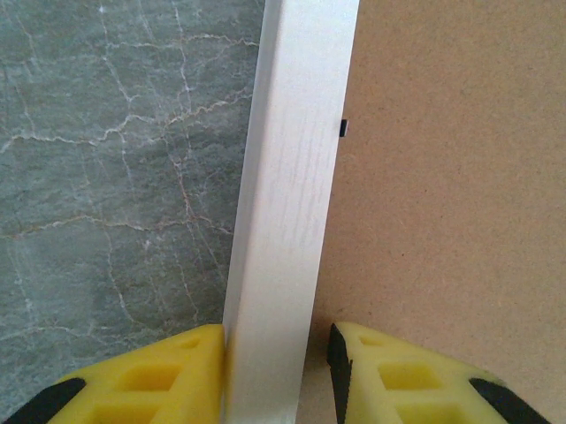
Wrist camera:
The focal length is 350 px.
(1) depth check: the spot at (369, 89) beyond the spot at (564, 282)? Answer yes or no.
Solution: No
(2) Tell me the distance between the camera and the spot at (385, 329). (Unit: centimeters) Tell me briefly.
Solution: Around 11.3 cm.
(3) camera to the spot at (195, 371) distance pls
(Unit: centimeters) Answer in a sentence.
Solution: The spot at (195, 371) sits about 6.6 cm away.
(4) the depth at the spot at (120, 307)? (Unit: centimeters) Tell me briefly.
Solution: Around 9.8 cm.
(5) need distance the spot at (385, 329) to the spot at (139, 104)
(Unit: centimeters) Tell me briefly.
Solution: Just about 10.1 cm.
